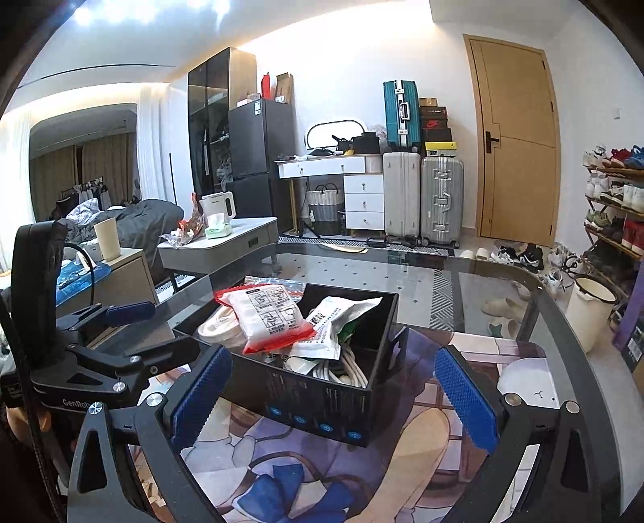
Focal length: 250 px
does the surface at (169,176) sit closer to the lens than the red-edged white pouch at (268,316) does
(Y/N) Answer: N
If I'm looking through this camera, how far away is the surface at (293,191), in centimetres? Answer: About 239.6 centimetres
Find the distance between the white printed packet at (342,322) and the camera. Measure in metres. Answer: About 0.188 metres
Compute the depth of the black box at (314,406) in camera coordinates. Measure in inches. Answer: About 5.9 inches
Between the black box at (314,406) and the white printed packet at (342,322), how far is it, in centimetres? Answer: About 6.8 centimetres
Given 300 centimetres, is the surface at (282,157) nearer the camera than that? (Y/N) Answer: Y
